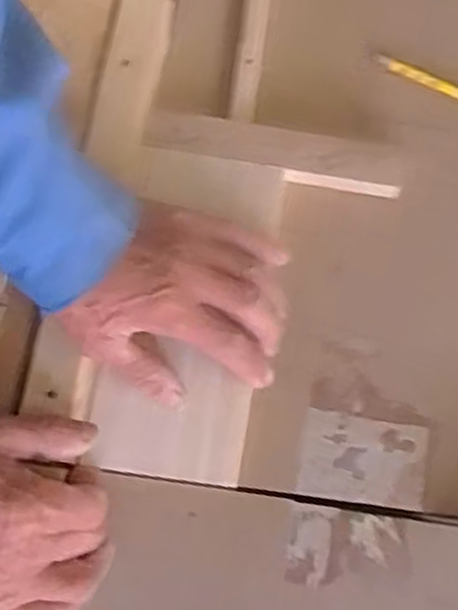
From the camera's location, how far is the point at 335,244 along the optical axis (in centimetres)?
51.4

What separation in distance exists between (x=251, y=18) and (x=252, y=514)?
35.4cm

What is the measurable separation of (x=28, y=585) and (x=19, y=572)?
0.044ft

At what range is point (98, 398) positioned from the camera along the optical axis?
18.23 inches

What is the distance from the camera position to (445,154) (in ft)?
1.725

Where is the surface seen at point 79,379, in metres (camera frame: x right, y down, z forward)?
(-0.088, 0.044, 0.456)

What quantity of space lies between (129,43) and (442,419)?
338 mm

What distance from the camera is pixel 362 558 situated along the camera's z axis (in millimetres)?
463

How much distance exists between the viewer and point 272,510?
47.3 cm

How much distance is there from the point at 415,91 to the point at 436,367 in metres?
0.210

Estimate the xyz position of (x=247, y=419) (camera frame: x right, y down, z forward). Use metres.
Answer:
(0.014, 0.074, 0.481)

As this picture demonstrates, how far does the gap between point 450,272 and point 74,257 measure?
0.260 meters

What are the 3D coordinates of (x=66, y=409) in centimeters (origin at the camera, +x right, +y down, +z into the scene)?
(-9.5, 6.3, 45.5)

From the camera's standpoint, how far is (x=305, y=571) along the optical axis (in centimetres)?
46.4

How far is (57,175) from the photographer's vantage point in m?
0.412

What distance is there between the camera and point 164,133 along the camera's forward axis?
515mm

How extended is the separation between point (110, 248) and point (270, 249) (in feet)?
0.351

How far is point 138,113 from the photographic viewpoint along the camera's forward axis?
1.693 ft
